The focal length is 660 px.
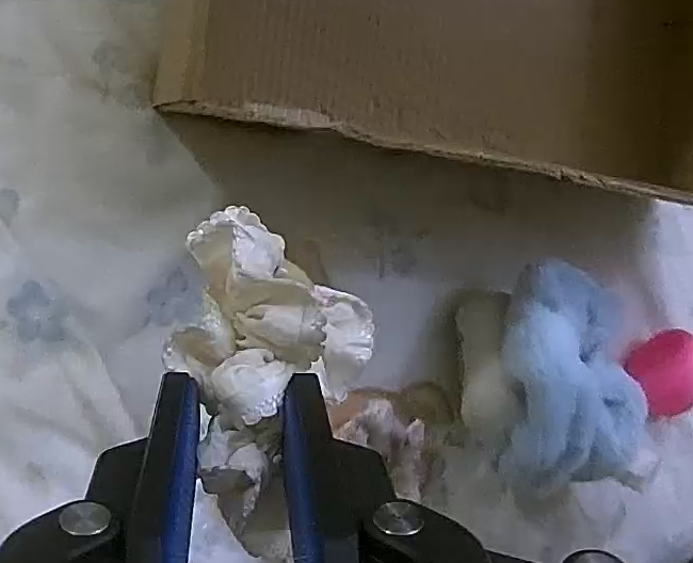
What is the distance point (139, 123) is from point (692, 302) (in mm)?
313

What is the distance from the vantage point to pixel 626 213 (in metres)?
0.34

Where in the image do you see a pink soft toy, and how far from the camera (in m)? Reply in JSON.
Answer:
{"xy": [665, 366], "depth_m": 0.294}

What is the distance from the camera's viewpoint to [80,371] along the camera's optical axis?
0.22 metres

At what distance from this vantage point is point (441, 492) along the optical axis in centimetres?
26.7

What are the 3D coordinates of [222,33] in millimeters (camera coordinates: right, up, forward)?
(-48, 99, 247)

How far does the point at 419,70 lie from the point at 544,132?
76 mm

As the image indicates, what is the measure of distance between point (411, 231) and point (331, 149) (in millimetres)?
49

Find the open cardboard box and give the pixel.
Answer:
(458, 133)

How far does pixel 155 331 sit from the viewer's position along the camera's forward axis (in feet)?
0.75

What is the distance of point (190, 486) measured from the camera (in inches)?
3.73

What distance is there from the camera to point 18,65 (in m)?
0.22

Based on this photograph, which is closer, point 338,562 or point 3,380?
point 338,562

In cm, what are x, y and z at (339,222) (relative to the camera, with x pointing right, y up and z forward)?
(-0.3, 2.4, 26.4)

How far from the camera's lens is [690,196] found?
0.787 ft

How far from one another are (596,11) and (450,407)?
8.64 inches

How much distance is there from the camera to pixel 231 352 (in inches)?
4.85

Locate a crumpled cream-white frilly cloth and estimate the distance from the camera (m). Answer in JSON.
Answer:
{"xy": [272, 320], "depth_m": 0.127}

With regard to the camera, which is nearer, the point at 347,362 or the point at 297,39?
the point at 347,362

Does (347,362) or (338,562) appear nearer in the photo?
(338,562)
